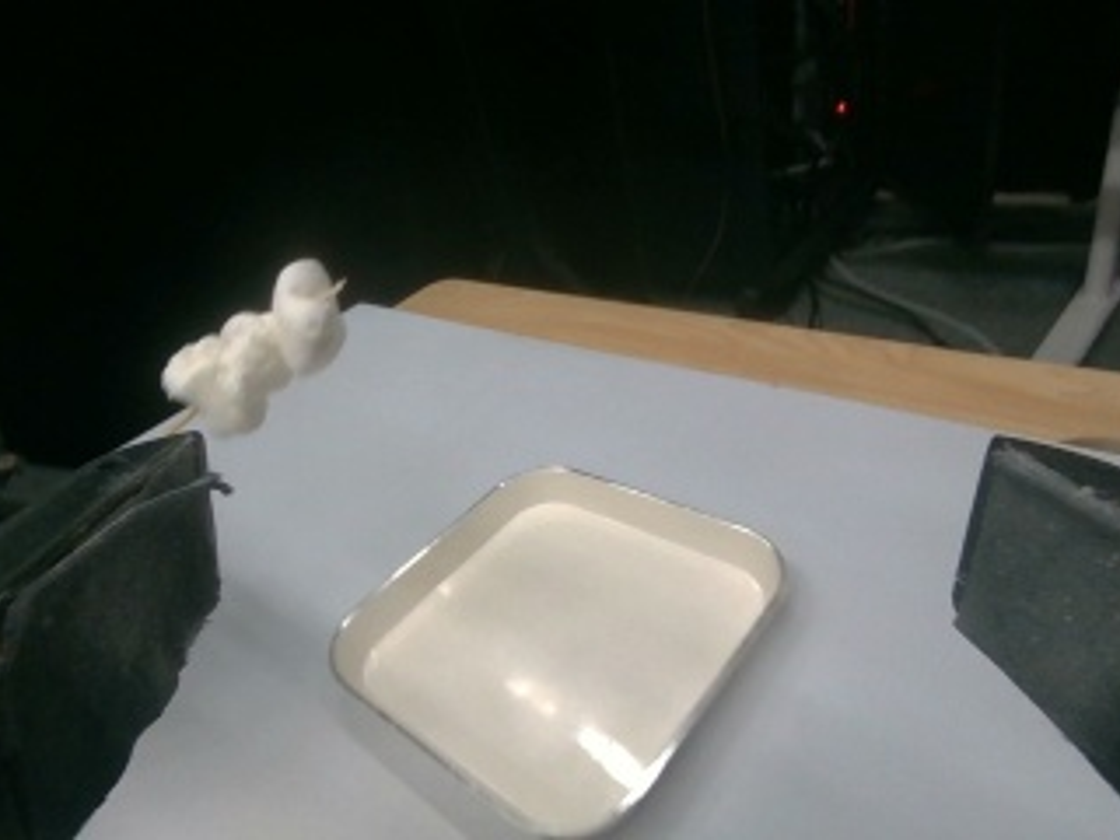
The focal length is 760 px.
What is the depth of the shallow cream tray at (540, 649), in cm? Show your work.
Physical span ≈ 14.4 cm
Edge pixels: (448, 765), (662, 501)
Span in the image = √((662 − 448)² + (765 − 501)²) = 340 px
Depth = focal length × physical span / span in the image = 760 × 14.4 / 340 = 32.2 cm
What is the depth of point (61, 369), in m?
1.07
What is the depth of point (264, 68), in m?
1.19
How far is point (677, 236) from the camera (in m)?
1.67
